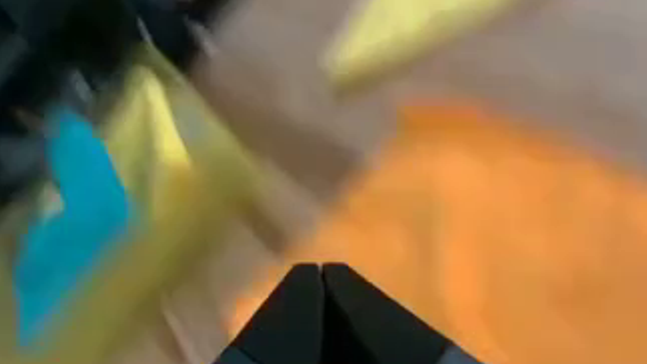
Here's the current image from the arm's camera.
Is point 347,233 more distant from the camera than 100cm?
A) No
B) Yes
A
i need the depth for point 337,141
A) 185cm
B) 90cm
C) 44cm
D) 21cm
C
What distance separates point 349,341 from point 299,59?
A) 45cm
B) 94cm
C) 22cm
D) 10cm
A
Guess how far point 383,73 is from the lens.
A) 78cm
B) 139cm
C) 25cm
D) 44cm
D
Is the distance from the camera to point 157,11 greater than the distance to point 261,71?
A) Yes
B) No
A
Less than 4.7cm between the lens and point 349,341?
A) No
B) Yes
A
Quick one: depth of point 299,59?
A) 34cm
B) 22cm
C) 52cm
D) 79cm
C
Can you estimate how far point 337,141 is from point 157,11?
A) 55cm
B) 33cm
B
